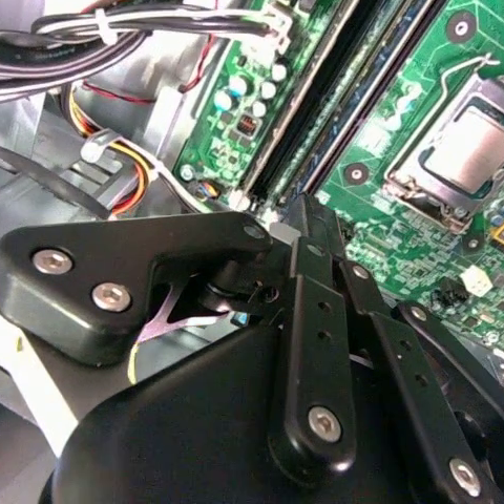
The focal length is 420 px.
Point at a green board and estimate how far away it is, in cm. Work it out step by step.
Location: (221, 154)
Endpoints: (223, 64), (287, 101)
Apparent span = √((287 − 223)² + (101 − 64)²) = 74 px
Actual span ≈ 3.4 cm
Depth = focal length × actual span / apparent span = 420 × 3.4 / 74 = 19.3 cm
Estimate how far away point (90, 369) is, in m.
0.073
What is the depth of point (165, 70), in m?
0.203
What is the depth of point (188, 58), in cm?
19.8
